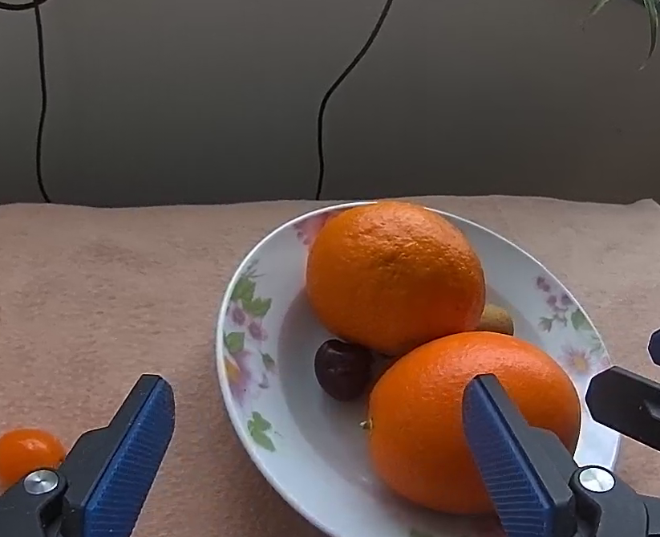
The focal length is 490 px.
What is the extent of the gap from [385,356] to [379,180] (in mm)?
315

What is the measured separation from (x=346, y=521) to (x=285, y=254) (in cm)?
11.7

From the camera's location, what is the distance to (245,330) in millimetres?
184

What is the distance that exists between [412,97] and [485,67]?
0.262 ft

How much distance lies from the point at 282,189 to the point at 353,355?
285mm

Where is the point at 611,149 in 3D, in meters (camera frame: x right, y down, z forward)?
(0.374, -0.154, 0.564)

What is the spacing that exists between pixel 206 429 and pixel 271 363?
0.036m

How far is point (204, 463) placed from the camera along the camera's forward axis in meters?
0.169

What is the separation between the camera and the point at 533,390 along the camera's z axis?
0.143 metres

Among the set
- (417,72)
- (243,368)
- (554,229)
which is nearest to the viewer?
(243,368)

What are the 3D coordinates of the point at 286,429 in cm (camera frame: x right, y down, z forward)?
(-1.5, 5.6, 16.5)

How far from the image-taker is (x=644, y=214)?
0.398 meters

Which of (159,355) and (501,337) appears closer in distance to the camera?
(501,337)

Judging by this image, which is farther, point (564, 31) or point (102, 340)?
point (564, 31)

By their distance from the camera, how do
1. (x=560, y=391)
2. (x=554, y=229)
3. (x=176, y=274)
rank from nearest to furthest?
(x=560, y=391)
(x=176, y=274)
(x=554, y=229)

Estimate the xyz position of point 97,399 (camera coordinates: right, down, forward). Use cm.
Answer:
(-9.1, 5.2, 17.4)

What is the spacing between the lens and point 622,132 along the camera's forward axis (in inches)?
21.56

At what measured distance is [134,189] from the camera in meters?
0.399

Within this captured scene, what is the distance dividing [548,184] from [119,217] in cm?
50.9

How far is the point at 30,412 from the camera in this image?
0.529 feet

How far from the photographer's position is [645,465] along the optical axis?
0.666ft

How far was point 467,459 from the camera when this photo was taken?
13.7 cm

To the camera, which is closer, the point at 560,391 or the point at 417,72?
the point at 560,391
